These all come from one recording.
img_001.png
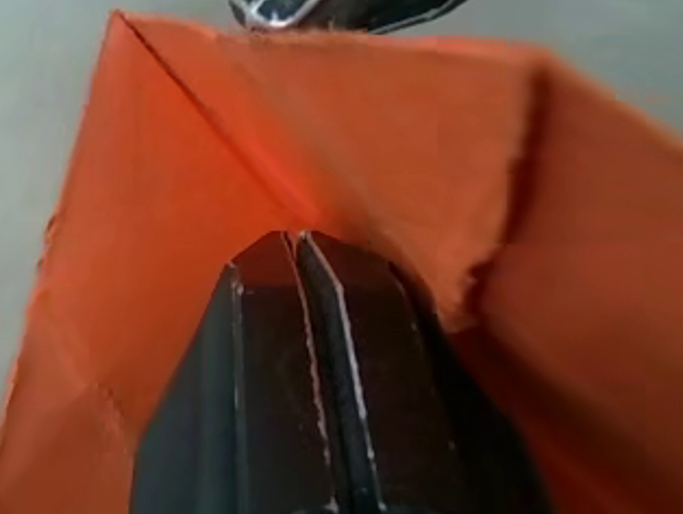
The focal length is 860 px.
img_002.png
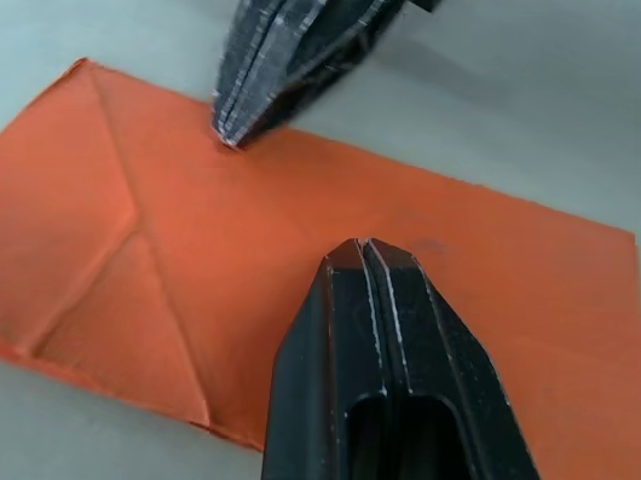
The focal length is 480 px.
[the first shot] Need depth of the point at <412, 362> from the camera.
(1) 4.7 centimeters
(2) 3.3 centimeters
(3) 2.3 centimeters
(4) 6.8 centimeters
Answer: 4
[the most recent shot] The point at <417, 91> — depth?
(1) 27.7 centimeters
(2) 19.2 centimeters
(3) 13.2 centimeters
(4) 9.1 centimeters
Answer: 3
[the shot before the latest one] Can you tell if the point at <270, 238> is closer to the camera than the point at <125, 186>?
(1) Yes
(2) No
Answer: 1
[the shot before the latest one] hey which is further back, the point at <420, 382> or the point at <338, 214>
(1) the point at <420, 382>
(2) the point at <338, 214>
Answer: 2
